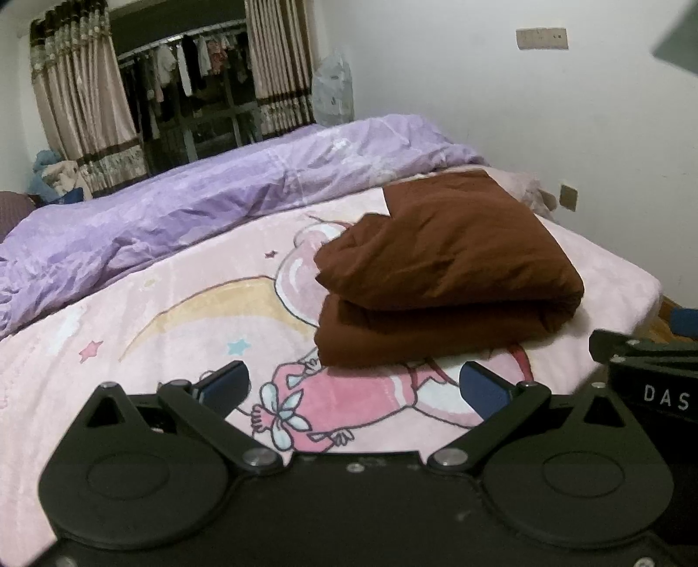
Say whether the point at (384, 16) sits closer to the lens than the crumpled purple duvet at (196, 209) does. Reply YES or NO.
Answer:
NO.
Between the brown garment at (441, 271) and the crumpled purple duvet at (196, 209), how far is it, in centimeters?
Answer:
distance from the crumpled purple duvet at (196, 209) to the brown garment at (441, 271) is roughly 62.2 centimeters
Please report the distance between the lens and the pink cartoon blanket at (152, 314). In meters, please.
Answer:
The pink cartoon blanket at (152, 314) is at a depth of 0.400 meters.
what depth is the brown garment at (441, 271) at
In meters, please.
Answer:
From the viewpoint of this photo, the brown garment at (441, 271) is 0.252 meters away.
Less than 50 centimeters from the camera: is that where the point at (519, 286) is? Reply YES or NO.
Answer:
YES.
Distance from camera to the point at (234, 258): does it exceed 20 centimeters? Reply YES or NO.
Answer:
YES.
